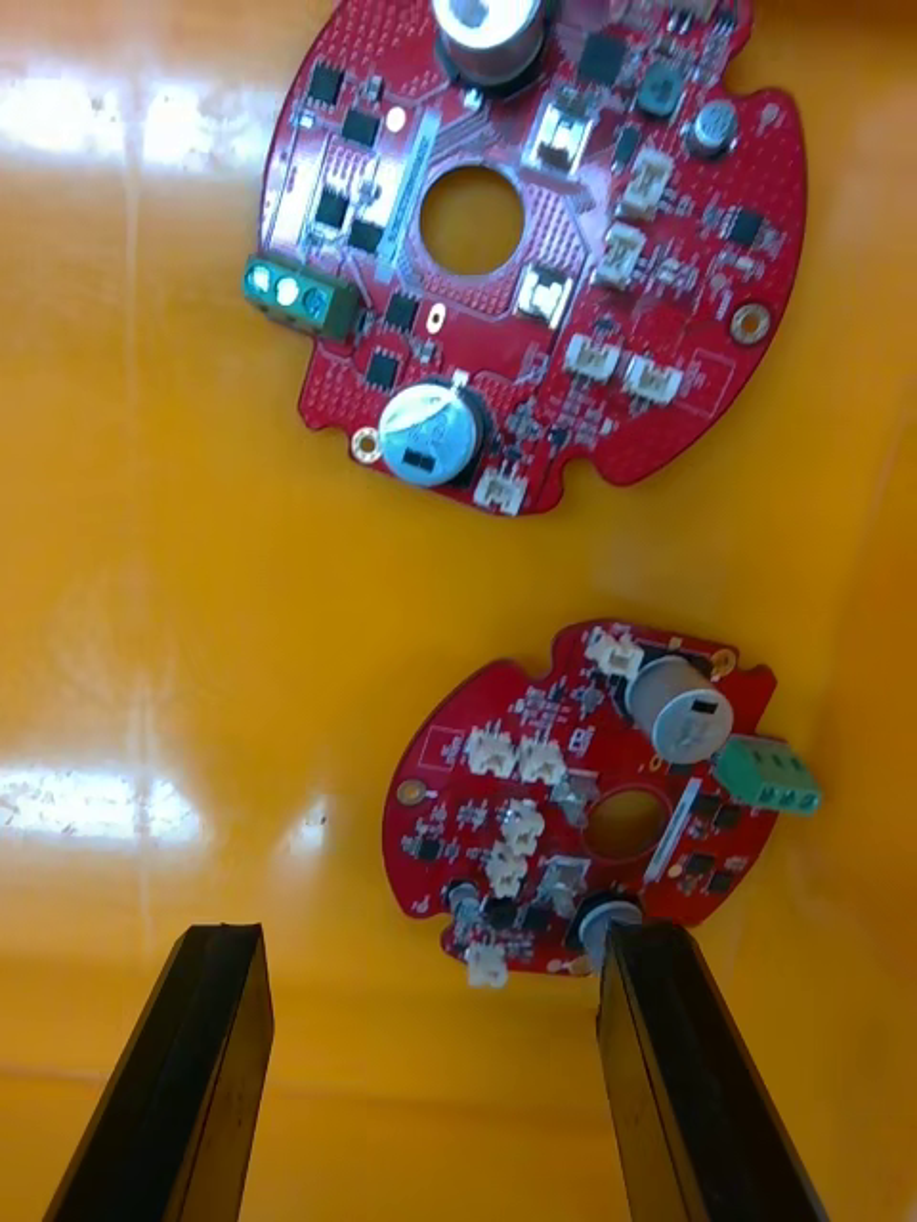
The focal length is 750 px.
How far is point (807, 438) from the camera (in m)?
0.14
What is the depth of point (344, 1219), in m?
0.18
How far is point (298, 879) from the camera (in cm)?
18.1
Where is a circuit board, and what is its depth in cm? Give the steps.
Location: (660, 239)
Edges: (525, 73), (525, 512)
Apparent span = 512 - 73 = 439 px
Real span: about 7.1 cm
Depth = focal length * real span / apparent span = 750 * 7.1 / 439 = 12.1 cm
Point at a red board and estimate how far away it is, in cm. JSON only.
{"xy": [463, 816], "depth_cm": 15.8}
